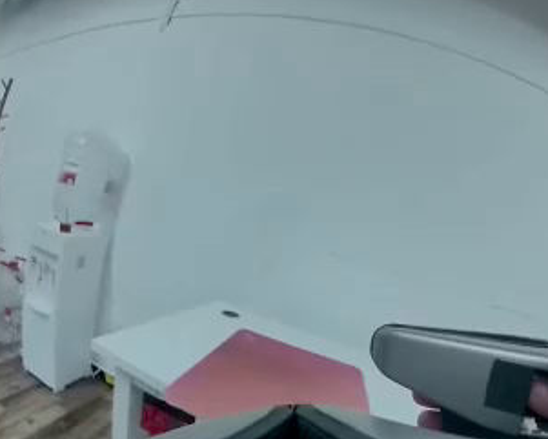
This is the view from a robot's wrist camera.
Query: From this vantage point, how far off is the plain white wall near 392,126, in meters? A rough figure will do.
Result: 1.09 m
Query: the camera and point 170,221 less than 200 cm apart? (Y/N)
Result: Y
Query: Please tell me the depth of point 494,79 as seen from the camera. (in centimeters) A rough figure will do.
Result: 101 cm
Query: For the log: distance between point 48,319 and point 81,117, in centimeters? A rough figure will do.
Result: 114 cm
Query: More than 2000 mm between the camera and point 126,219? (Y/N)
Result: N
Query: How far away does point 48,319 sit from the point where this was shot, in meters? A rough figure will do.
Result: 1.02 m
